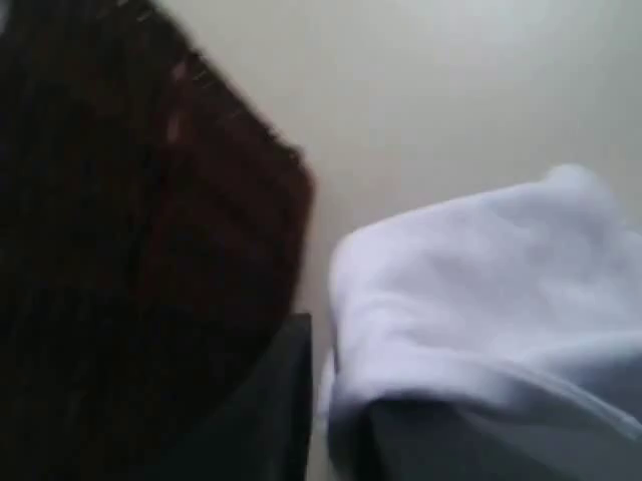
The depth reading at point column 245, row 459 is 6.6 cm.
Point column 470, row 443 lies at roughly 6.6 cm from the camera.
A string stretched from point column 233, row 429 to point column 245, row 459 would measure 0.7 cm.
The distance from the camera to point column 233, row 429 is 7.3 cm.
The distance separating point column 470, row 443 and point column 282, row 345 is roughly 4.6 cm.
